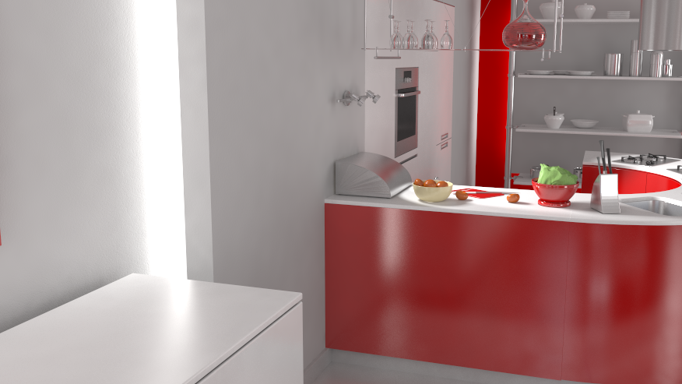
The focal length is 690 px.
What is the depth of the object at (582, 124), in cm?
671.5
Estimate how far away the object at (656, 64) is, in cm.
622.6
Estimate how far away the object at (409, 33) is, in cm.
343.1
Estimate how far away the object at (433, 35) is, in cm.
352.7
